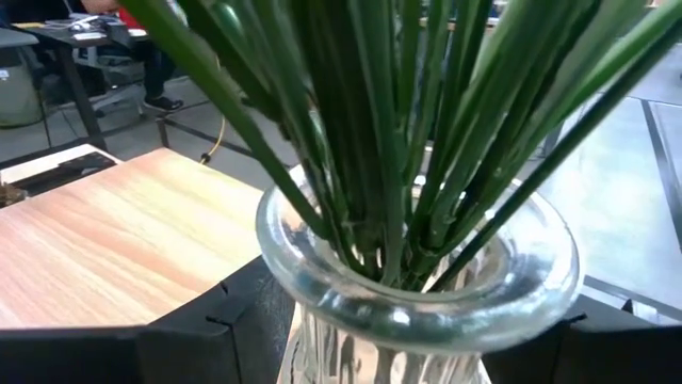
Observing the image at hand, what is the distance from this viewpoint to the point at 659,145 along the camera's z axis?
2857 millimetres

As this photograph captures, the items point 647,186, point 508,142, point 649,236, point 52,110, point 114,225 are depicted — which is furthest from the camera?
point 52,110

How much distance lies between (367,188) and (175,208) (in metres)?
0.244

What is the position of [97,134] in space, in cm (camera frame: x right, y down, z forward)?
(-166.9, -38.2, 227.9)

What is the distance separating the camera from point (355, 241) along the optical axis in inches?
2.94

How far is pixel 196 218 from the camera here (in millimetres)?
258

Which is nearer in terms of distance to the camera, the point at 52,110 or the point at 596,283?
the point at 596,283

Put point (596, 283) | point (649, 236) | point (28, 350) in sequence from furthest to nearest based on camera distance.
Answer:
point (649, 236) > point (596, 283) > point (28, 350)

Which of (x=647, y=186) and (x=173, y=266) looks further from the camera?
(x=647, y=186)

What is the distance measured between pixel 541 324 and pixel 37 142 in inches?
128.74

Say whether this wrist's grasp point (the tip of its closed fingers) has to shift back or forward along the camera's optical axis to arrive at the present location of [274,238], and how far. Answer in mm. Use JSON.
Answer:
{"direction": "back", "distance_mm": 33}

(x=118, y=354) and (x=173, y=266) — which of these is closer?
(x=118, y=354)

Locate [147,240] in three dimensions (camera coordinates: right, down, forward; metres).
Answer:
(-0.137, 0.033, 0.235)

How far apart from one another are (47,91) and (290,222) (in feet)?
11.159

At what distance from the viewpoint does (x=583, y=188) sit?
7.446 ft

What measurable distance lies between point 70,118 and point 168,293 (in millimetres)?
3317

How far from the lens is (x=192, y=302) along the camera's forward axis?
66 mm

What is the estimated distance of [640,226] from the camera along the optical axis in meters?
1.938

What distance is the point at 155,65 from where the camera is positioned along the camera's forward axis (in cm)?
259.9

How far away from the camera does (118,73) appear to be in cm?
266.1

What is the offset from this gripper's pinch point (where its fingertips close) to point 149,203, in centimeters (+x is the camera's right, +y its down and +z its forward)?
(-16.7, -1.0, 16.3)

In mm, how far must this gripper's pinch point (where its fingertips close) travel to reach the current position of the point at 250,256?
140

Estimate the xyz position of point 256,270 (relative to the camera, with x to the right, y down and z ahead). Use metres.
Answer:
(-0.021, 0.018, 0.081)

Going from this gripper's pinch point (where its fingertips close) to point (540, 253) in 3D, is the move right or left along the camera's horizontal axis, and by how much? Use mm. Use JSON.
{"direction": "right", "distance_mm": 30}

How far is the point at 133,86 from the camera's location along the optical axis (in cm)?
280.4

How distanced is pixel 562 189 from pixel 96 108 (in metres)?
3.450

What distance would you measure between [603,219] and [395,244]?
2422 millimetres
